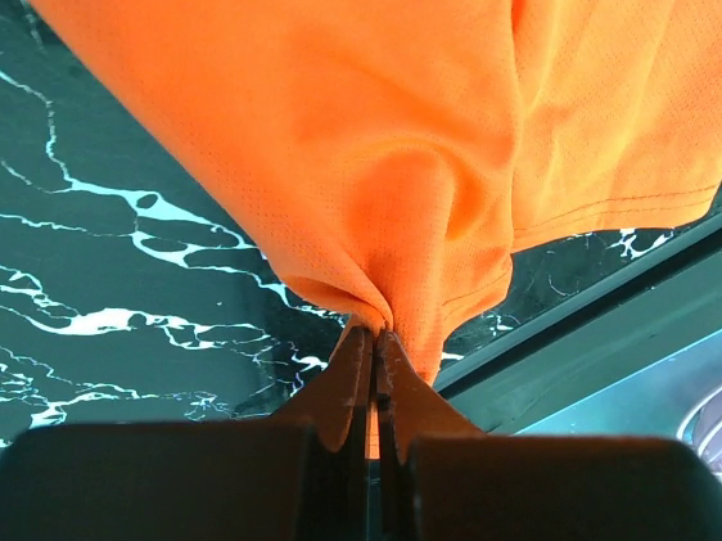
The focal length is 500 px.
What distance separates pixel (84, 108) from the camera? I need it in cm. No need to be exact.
Close to 13 centimetres.
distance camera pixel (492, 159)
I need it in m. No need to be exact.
0.15 metres or so.
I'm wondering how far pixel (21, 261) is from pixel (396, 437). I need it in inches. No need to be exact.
Straight line: 6 inches.
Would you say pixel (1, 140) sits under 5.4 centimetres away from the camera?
no
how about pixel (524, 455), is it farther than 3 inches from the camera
no
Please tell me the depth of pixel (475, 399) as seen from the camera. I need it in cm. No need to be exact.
Roughly 34 centimetres.
